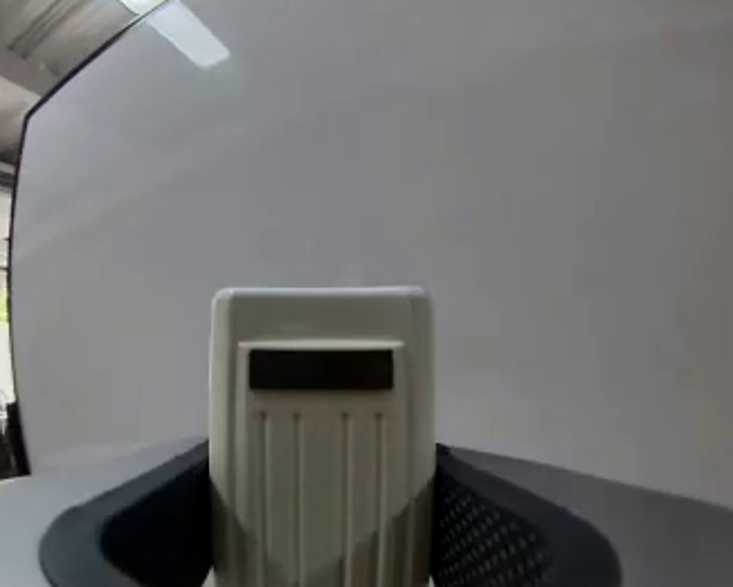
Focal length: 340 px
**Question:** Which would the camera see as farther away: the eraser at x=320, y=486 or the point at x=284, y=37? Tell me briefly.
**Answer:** It would be the point at x=284, y=37.

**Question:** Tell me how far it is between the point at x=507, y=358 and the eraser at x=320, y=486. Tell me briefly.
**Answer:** Just about 19 centimeters.

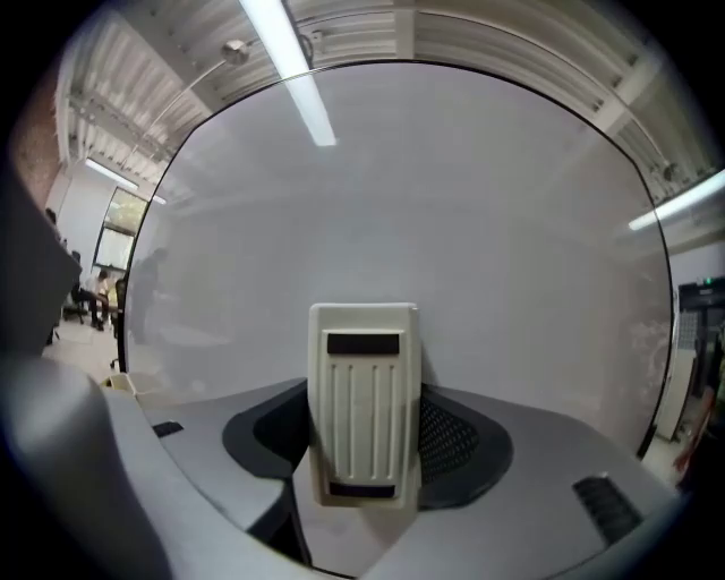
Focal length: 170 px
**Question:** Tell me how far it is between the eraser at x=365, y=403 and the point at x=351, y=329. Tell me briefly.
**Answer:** Just about 4 centimeters.

